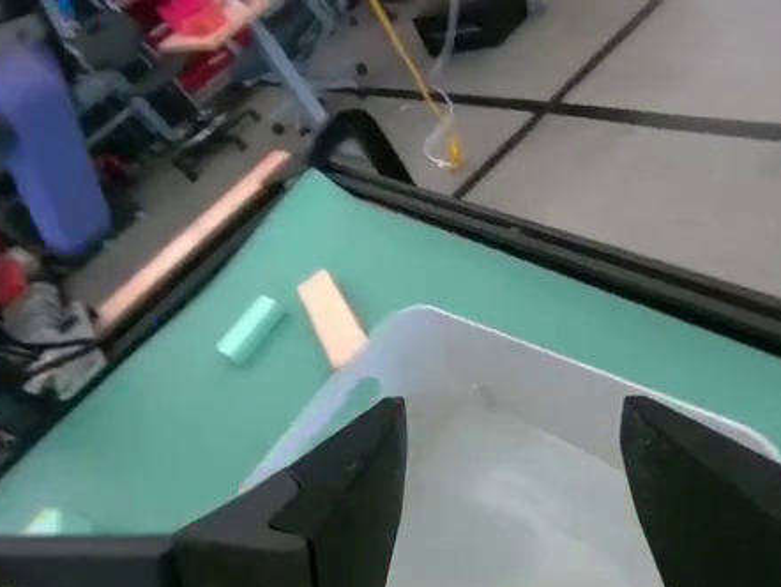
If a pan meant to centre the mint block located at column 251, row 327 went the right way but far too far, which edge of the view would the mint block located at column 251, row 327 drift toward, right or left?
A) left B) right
B
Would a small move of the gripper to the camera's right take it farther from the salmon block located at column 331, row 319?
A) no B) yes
B
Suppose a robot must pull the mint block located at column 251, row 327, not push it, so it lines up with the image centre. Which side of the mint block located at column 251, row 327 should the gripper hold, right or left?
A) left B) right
B
